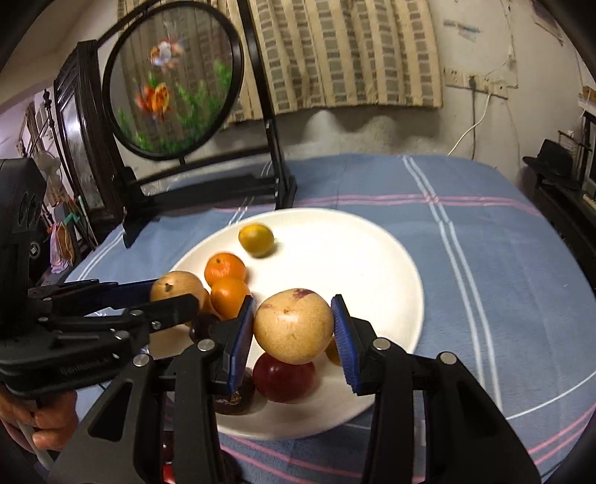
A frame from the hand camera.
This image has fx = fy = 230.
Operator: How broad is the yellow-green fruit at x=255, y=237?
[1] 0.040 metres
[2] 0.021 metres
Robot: 1
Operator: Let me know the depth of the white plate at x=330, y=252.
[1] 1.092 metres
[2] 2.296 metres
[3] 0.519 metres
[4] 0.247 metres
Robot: 4
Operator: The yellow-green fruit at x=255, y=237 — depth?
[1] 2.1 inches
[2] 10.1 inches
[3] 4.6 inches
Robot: 2
